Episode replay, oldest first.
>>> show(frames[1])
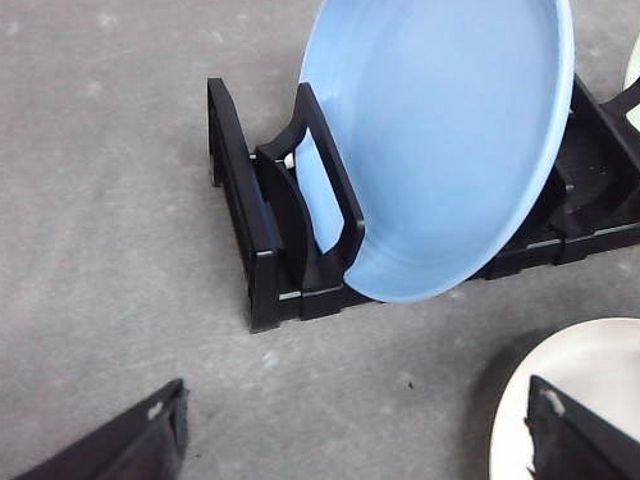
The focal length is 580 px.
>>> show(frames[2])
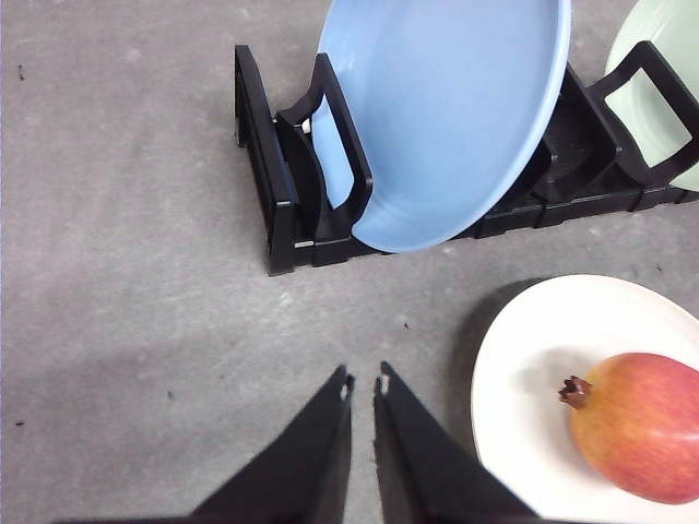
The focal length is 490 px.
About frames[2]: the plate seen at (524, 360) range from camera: 325 mm
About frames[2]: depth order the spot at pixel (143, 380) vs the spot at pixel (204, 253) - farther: The spot at pixel (204, 253)
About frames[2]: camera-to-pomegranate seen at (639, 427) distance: 253 mm
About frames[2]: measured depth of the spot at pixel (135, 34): 400 mm
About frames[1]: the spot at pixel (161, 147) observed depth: 401 mm
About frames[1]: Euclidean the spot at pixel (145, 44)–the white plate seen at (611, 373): 398 mm
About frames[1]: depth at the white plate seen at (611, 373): 330 mm
